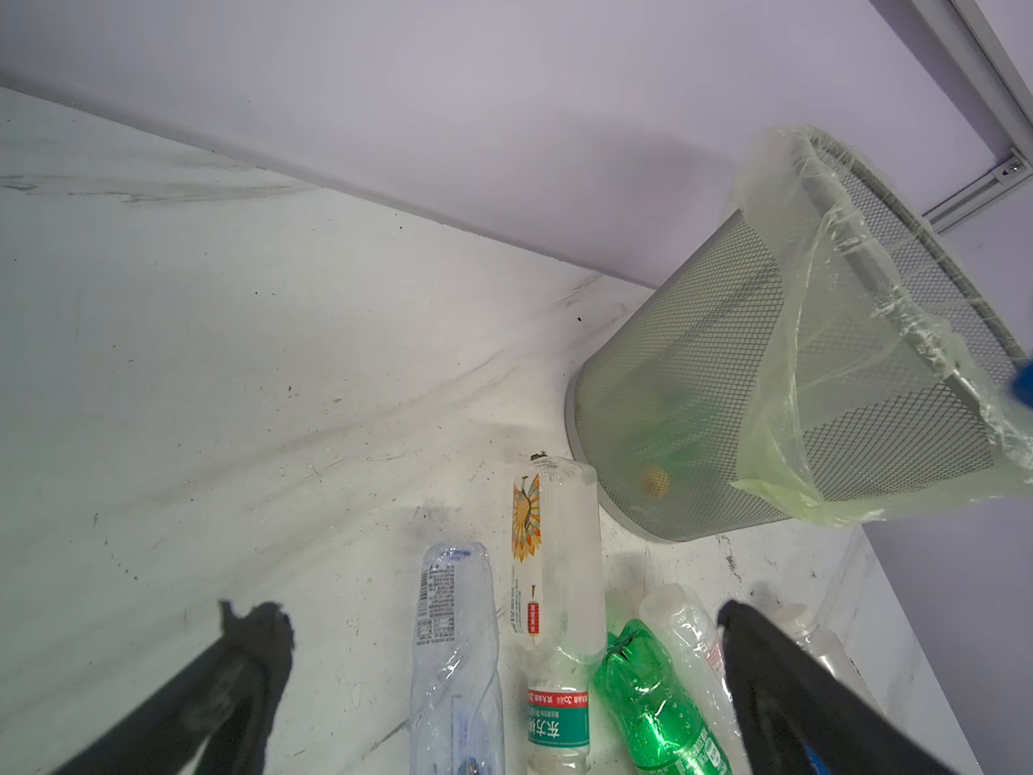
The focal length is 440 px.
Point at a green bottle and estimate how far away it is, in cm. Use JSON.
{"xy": [673, 746], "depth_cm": 30.4}
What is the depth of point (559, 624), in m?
0.30
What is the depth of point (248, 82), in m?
0.38
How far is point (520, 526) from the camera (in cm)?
34.0
